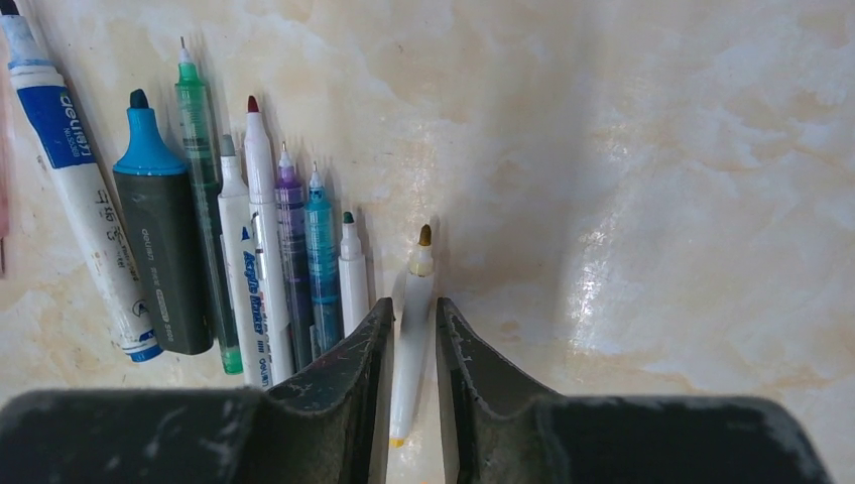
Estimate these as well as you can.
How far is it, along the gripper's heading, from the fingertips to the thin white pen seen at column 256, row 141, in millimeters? 37 millimetres
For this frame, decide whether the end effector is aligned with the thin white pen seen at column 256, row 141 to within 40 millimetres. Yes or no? no
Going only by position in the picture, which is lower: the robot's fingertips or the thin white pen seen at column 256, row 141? the robot's fingertips
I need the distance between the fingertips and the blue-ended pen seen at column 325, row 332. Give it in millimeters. 36 millimetres
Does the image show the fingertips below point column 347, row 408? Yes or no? no
